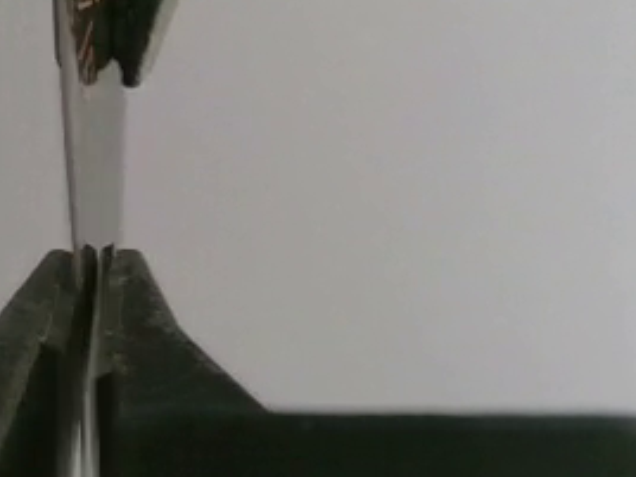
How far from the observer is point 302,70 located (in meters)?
0.692

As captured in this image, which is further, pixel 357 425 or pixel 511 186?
pixel 511 186

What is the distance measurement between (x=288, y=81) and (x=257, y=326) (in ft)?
0.560

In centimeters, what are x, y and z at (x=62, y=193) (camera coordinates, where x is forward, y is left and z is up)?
(67.8, 17.2, 3.0)

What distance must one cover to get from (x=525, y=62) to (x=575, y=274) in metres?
0.155

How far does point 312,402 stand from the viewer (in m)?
0.747

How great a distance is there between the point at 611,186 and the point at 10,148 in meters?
0.417

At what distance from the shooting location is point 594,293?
2.550ft

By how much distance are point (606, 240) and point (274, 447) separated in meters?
0.762

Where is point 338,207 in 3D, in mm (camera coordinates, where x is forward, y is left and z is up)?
(719, -11, 22)

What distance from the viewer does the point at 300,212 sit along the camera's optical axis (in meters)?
0.714

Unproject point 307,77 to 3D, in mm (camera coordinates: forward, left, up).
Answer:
(694, 9, 109)

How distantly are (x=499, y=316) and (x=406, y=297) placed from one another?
0.069m

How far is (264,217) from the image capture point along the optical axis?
0.708 meters

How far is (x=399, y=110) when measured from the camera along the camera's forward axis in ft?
2.342

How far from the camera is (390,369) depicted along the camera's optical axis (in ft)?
2.477

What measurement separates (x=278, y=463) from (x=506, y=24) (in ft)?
2.336

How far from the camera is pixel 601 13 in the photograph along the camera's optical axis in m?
0.732

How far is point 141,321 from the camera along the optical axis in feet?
0.354
